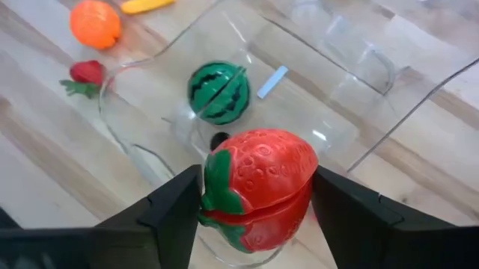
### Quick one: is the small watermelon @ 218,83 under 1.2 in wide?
No

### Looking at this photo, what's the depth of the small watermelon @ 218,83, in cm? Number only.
21.5

